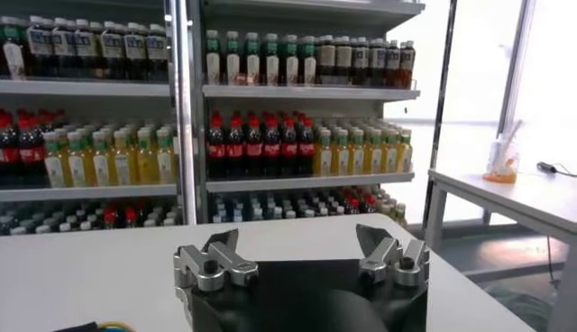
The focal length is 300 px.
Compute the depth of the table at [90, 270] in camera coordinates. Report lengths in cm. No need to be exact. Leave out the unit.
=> 46
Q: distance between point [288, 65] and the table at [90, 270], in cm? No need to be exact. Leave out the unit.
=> 93
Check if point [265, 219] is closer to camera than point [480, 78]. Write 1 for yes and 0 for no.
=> 1
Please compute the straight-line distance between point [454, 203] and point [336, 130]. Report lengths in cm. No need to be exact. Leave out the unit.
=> 153
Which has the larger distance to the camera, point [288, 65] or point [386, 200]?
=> point [386, 200]
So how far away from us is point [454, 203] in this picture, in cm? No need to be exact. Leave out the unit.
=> 227
